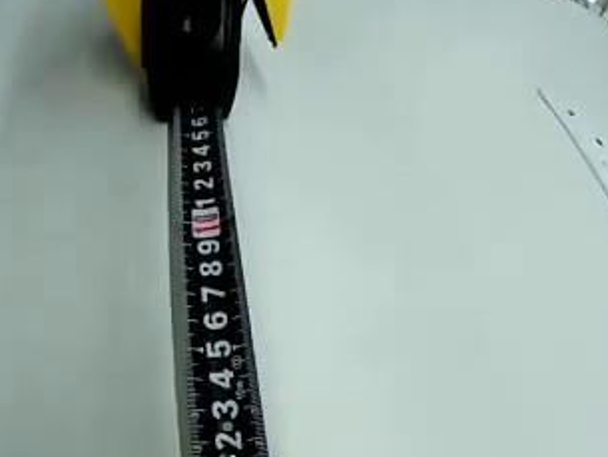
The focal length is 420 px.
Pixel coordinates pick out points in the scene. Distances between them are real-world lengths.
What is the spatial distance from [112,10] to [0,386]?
17.8 cm

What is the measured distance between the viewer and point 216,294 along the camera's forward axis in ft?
0.459

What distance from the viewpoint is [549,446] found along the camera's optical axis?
14.4cm

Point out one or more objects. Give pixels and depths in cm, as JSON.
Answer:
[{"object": "case", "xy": [190, 20], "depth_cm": 16.5}]

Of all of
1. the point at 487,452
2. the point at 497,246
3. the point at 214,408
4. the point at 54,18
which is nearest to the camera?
the point at 214,408

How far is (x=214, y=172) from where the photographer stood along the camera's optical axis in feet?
0.560

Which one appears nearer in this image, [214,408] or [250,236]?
[214,408]

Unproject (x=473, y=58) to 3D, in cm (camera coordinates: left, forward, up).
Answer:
(-14.5, 31.7, 14.5)

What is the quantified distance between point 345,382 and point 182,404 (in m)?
0.059

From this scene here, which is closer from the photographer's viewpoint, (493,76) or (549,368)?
(549,368)

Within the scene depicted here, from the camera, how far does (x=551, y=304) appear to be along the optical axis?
0.612 ft

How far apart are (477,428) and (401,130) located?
159 mm

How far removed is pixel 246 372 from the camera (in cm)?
12.7

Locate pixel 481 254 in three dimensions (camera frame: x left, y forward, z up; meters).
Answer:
(-0.087, 0.193, -0.010)

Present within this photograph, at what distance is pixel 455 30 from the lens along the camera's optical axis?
34.5 cm

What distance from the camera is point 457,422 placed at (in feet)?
0.472

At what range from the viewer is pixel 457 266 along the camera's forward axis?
0.608 ft

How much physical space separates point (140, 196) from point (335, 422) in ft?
0.402
